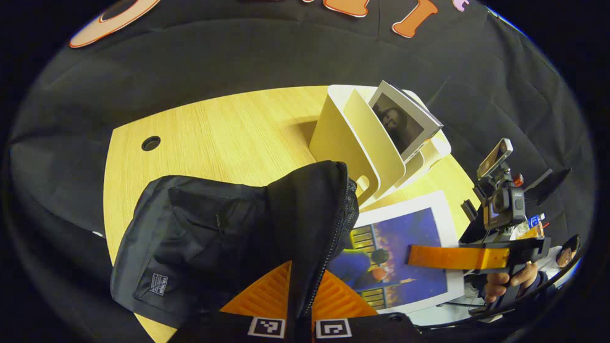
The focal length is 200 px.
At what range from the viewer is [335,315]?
68 mm

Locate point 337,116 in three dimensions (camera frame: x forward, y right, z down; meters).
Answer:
(0.380, 0.065, -0.125)

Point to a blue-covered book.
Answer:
[398,241]

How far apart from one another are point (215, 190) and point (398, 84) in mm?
986

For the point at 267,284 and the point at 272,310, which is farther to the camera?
the point at 267,284

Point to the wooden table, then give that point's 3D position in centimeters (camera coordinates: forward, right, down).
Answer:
(213, 130), at (49.2, -24.9, -13.3)

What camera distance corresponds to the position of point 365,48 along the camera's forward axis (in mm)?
585

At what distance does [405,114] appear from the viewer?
37.1 centimetres

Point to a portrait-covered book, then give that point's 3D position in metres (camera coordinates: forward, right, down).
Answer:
[402,123], at (0.386, 0.212, -0.124)

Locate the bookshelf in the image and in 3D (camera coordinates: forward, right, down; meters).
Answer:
(348, 141), at (0.371, 0.084, -0.066)

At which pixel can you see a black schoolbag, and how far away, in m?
(200,241), 0.283 m

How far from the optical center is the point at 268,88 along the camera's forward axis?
64.3cm

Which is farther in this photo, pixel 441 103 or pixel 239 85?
pixel 441 103

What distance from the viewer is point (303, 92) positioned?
70.2 centimetres

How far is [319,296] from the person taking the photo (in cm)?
8.5

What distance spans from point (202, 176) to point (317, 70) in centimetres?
56.6

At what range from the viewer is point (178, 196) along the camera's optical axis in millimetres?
314

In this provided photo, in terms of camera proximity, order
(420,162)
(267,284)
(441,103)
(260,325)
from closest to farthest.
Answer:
1. (260,325)
2. (267,284)
3. (420,162)
4. (441,103)

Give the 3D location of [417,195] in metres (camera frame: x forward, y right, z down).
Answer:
(0.543, 0.351, 0.076)

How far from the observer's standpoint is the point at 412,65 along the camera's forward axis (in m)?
0.691

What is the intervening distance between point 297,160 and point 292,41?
0.406 m

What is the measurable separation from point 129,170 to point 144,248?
0.817 feet
